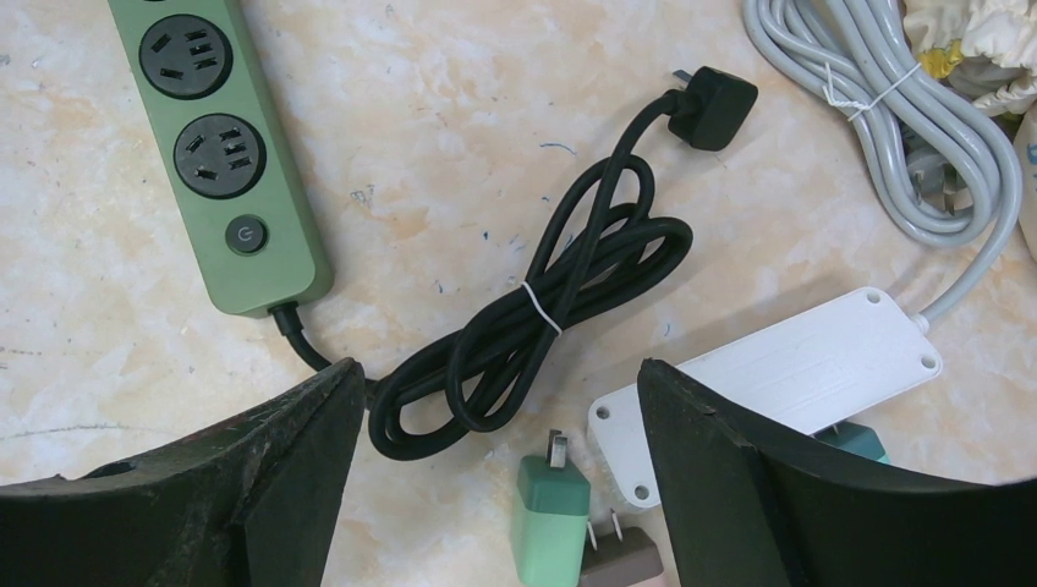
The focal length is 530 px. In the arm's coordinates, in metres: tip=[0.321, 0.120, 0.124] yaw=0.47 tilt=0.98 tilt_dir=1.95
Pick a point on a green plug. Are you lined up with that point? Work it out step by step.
Green plug: at (552, 489)
Going straight down, the gripper lands at: (483, 363)
Error right in the picture: about 0.029 m
Error up in the picture: about -0.051 m
Picture right, in the arm's axes = (cos(yaw), sin(yaw)) = (cos(0.47), sin(0.47)) = (0.892, 0.453)
Picture up, in the arm's axes = (-sin(yaw), cos(yaw)) = (-0.453, 0.892)
Move = error right * picture right + error up * picture up = 0.029 * (0.892, 0.453) + (-0.051) * (-0.453, 0.892) = (0.049, -0.032) m
Target = tip + move = (0.321, 0.120) + (0.049, -0.032) = (0.370, 0.088) m
Length of the move = sqrt(0.049^2 + (-0.032)^2) = 0.059 m
Lined up (within 0.02 m)? 0.059 >= 0.02, so no
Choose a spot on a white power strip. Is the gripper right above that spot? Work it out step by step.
White power strip: at (811, 369)
Going straight down, the gripper lands at: (483, 363)
Error right in the picture: about 0.146 m
Error up in the picture: about -0.002 m
Picture right, in the arm's axes = (cos(yaw), sin(yaw)) = (cos(0.47), sin(0.47)) = (0.892, 0.453)
Picture up, in the arm's axes = (-sin(yaw), cos(yaw)) = (-0.453, 0.892)
Move = error right * picture right + error up * picture up = 0.146 * (0.892, 0.453) + (-0.002) * (-0.453, 0.892) = (0.131, 0.064) m
Target = tip + move = (0.321, 0.120) + (0.131, 0.064) = (0.452, 0.184) m
Length of the move = sqrt(0.131^2 + 0.064^2) = 0.146 m
Lined up (within 0.02 m)? 0.146 >= 0.02, so no
